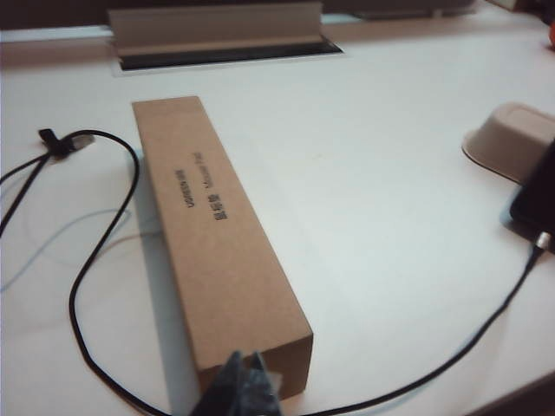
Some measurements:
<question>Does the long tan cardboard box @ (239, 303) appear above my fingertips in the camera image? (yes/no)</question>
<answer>Yes.</answer>
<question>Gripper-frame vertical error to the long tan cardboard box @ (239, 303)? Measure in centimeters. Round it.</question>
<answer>Go 8 centimetres down.</answer>
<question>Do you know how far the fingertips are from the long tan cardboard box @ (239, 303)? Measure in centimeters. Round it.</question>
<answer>About 14 centimetres from the long tan cardboard box.</answer>
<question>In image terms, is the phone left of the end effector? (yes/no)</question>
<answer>no</answer>
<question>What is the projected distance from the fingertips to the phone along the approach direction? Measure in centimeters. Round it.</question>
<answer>28 centimetres forward.</answer>
